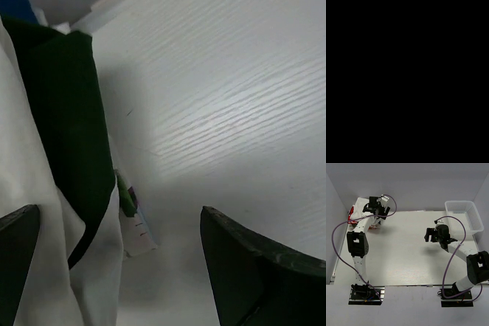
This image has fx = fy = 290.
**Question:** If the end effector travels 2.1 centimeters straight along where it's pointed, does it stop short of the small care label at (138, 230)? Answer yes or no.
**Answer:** yes

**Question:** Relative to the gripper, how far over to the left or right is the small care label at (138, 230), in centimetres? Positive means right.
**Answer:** 1.4

